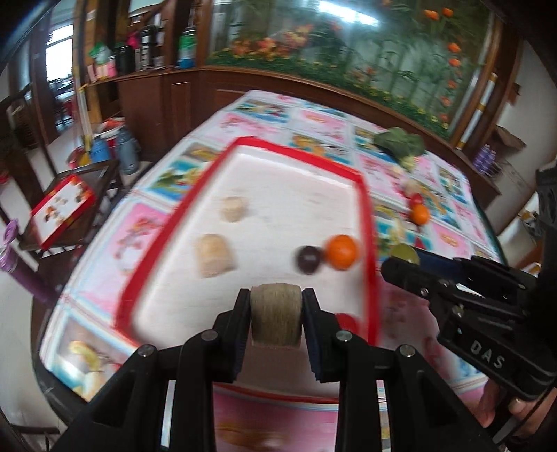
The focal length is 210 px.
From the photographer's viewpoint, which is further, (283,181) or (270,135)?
(270,135)

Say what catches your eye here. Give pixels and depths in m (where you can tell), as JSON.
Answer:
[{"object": "dark grape", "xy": [307, 259], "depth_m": 0.189}, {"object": "red-rimmed white tray", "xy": [365, 212], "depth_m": 0.249}, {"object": "box", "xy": [62, 209]}, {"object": "tan fuzzy kiwi-like fruit", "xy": [276, 317], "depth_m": 0.099}, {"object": "orange", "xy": [342, 250], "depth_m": 0.194}]

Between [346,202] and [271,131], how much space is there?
0.214 m

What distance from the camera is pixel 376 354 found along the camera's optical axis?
0.223 feet

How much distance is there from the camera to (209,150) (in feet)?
0.961

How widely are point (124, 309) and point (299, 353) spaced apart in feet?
0.469

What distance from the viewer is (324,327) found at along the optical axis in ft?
0.273

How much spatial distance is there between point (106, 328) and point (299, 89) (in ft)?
4.309

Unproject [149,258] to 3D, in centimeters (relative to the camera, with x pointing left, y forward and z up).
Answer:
(10.6, 15.9, -1.6)

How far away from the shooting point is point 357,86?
958 mm

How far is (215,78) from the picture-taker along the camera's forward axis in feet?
3.268

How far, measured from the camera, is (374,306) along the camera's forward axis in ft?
0.551

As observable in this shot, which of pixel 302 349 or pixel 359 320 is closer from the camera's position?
pixel 302 349

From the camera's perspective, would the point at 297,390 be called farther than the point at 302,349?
No

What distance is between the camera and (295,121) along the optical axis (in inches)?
17.18

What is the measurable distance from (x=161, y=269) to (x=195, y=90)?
54.56 inches

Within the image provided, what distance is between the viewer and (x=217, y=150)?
298 millimetres

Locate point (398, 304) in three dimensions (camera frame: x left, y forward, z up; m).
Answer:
(-0.137, 0.201, -0.071)
